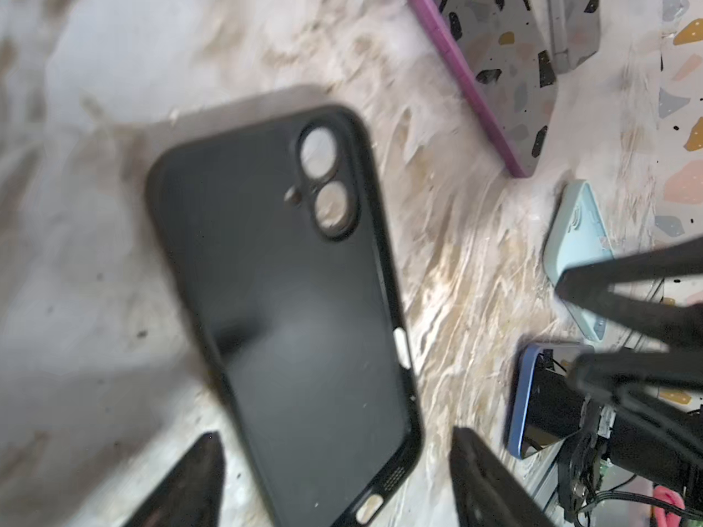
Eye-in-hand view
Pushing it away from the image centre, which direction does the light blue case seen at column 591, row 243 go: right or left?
Right.
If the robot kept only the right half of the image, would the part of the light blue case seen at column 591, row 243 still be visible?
Yes.
